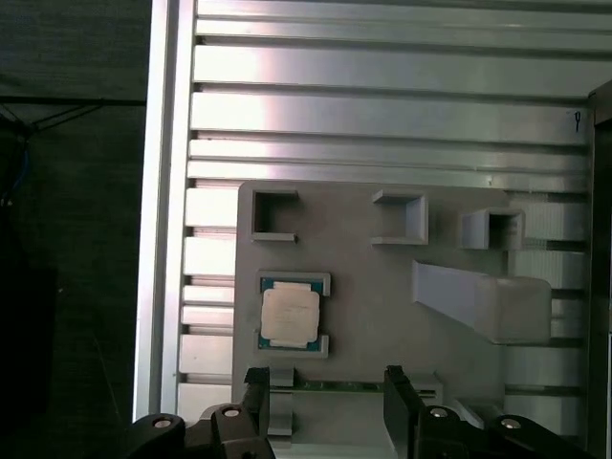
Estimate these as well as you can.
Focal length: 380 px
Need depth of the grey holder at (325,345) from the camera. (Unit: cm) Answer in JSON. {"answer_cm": 28.9}
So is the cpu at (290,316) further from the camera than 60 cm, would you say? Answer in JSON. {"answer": false}
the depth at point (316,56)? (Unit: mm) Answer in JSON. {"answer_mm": 314}
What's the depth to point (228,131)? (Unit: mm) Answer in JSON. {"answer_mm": 314}
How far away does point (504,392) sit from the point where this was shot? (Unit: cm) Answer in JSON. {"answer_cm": 30.1}
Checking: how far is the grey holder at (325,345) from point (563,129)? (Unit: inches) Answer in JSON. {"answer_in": 10.4}
